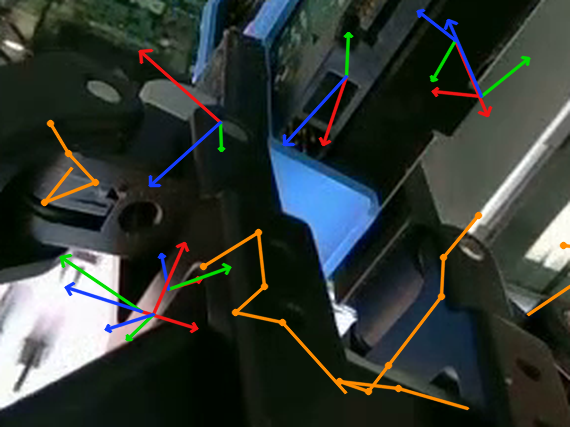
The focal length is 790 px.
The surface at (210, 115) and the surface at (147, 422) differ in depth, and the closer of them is the surface at (147, 422).
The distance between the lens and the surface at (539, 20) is 15.6 inches.
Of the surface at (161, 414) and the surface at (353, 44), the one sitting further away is the surface at (353, 44).
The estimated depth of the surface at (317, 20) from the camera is 5.5 inches.
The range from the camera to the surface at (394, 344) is 4.8 inches.
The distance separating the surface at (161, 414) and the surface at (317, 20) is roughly 3.4 inches.
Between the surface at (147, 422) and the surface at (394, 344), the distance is 2.3 inches.
